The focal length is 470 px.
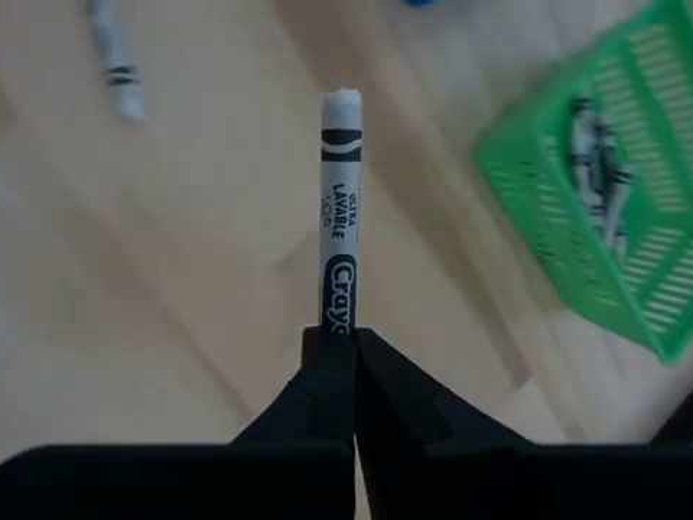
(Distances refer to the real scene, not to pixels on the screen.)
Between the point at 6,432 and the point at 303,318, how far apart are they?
0.421 feet

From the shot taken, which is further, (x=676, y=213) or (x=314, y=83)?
(x=676, y=213)

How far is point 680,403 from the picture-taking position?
1.175 ft

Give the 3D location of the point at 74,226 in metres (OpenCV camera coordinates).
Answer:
(-0.106, -0.013, 0.175)

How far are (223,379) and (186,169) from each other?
9.3 centimetres

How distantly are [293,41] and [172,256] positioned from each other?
0.356ft

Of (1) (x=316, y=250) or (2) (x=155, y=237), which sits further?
(1) (x=316, y=250)

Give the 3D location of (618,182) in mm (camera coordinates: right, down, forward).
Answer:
(155, -44, 283)

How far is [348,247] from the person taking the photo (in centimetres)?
10.0

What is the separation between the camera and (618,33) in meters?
0.213

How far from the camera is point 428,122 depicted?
24.3 centimetres

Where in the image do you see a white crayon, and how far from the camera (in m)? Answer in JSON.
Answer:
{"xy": [334, 202], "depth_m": 0.099}

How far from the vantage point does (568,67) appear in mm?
248

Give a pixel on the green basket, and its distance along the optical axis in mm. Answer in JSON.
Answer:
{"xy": [631, 188], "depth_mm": 311}

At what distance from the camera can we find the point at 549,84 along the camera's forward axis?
24.5 centimetres

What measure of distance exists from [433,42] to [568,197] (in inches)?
3.99

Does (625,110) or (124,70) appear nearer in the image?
(124,70)

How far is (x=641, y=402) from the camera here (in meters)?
0.339

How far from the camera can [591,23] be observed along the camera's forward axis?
28.7 cm
